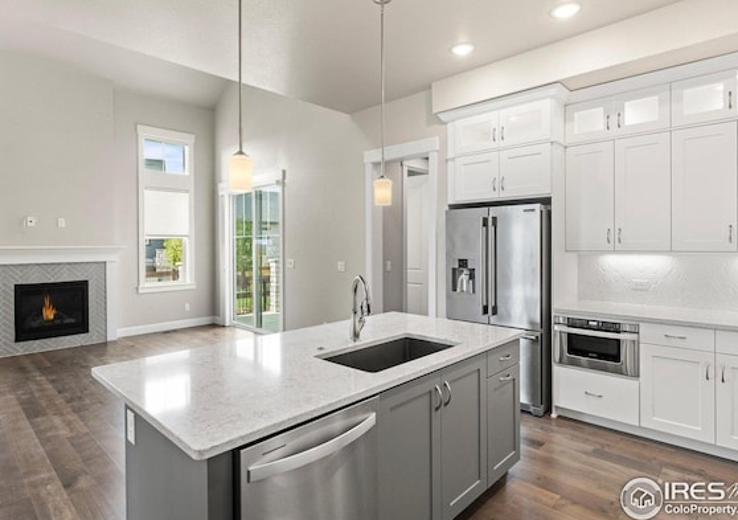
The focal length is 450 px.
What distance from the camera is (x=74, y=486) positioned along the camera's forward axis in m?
2.55

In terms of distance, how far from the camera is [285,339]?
2494 mm

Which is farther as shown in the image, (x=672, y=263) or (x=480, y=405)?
(x=672, y=263)

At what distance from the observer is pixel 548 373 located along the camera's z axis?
367 cm

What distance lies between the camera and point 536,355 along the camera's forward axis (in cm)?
362

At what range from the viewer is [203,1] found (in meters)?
2.77

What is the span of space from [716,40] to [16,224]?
7278mm

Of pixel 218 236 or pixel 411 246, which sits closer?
pixel 411 246

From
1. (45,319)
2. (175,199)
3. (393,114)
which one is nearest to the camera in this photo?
(393,114)

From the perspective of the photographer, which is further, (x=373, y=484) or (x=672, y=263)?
(x=672, y=263)

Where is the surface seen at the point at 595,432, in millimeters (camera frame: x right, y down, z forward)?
(1677, 1273, 3332)

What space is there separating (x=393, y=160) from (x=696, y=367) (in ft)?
10.5

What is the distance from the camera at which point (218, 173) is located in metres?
7.84

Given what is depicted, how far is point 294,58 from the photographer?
11.9 feet

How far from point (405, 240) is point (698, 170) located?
10.2ft

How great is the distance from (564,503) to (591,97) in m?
3.00

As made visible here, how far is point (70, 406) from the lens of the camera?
382cm

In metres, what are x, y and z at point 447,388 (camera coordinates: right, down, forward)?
(0.36, 0.59, 2.05)

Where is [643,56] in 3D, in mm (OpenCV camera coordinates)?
(1832, -1361, 3027)

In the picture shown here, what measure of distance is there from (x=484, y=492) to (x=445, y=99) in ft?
10.6

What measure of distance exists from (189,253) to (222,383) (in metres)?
6.49

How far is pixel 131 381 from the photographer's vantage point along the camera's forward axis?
5.57 ft

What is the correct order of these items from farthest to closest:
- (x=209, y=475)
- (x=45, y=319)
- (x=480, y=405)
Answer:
(x=45, y=319), (x=480, y=405), (x=209, y=475)
